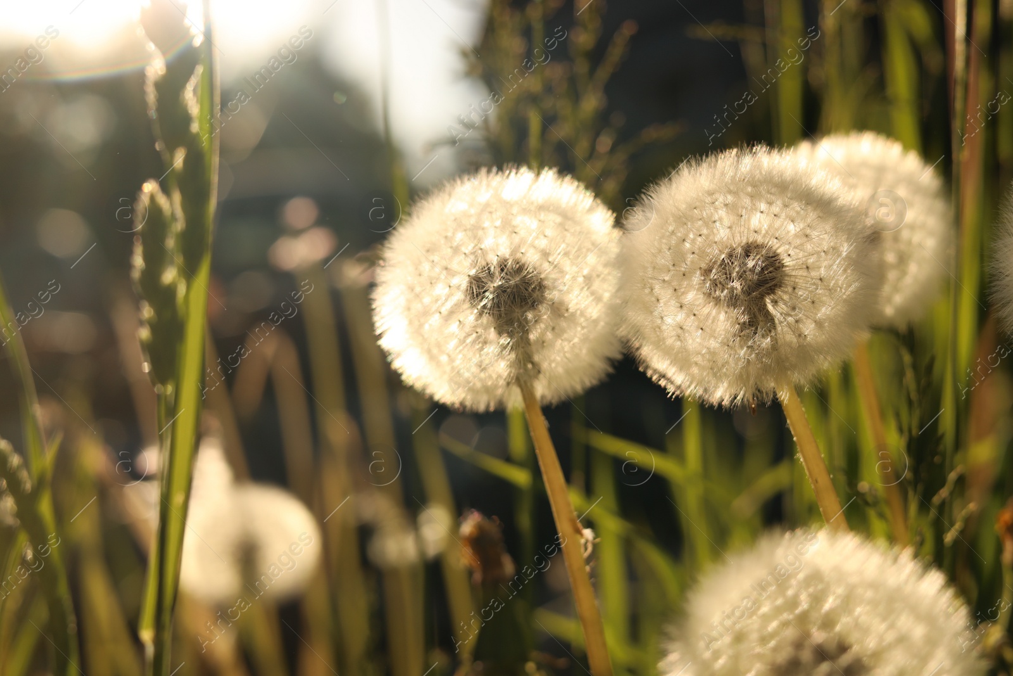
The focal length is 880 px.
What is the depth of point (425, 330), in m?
0.18
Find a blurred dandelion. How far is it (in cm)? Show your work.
Pixel: (893, 215)
Edge pixels: (856, 132), (931, 300)
Size in pixels = √((931 − 856)² + (300 − 132)²) = 184 px
Real size ≈ 4.0 cm
Distance = focal length × real size ÷ size in pixels = 880 × 4.0 ÷ 184 = 19.1 cm
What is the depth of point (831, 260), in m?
0.16
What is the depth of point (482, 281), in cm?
17.9
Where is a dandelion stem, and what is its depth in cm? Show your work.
Pixel: (880, 444)
Edge pixels: (860, 343), (905, 545)
Size in pixels = √((905 − 860)² + (545 − 343)²) = 207 px
Real size ≈ 4.3 cm
Distance = focal length × real size ÷ size in pixels = 880 × 4.3 ÷ 207 = 18.3 cm
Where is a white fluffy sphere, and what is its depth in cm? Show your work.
Pixel: (746, 275)
Edge pixels: (630, 344), (855, 211)
Size in pixels = √((855 − 630)² + (344 − 211)²) = 261 px
Real size ≈ 4.8 cm
Distance = focal length × real size ÷ size in pixels = 880 × 4.8 ÷ 261 = 16.2 cm
